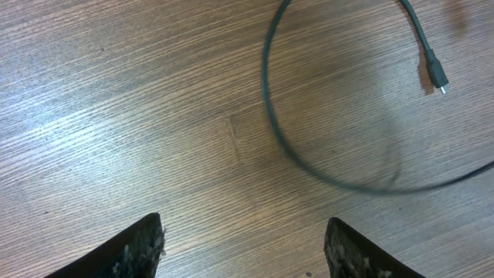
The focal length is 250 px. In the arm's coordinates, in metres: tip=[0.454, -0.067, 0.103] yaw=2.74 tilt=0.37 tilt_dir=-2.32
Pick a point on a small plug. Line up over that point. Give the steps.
Small plug: pixel (440, 81)
Where the gripper would land: (227, 165)
Offset right in the picture ≈ 0.190 m
Offset up in the picture ≈ 0.074 m
Picture right, in the arm's axes = (cos(yaw), sin(yaw)) = (cos(2.74), sin(2.74)) = (-0.920, 0.391)
Picture up, in the arm's axes = (-sin(yaw), cos(yaw)) = (-0.391, -0.920)
Move = offset right × picture right + offset up × picture up = 0.190 × (-0.920, 0.391) + 0.074 × (-0.391, -0.920) = (-0.204, 0.006) m
Goal = tip + move = (0.454, -0.067) + (-0.204, 0.006) = (0.250, -0.061) m
Length of the move = √((-0.204)² + 0.006²) = 0.204 m
Already lined up (within 0.02 m)? 0.204 ≥ 0.02, so no
